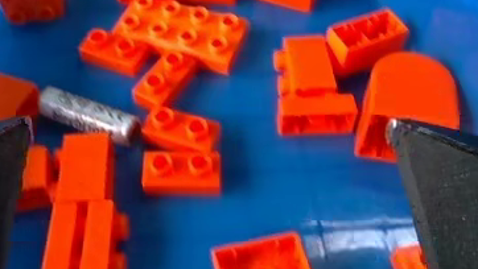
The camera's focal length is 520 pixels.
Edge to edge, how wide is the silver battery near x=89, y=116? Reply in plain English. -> Maybe 0.5 inches.
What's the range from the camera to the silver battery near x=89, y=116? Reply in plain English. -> It's about 8.5 inches away.
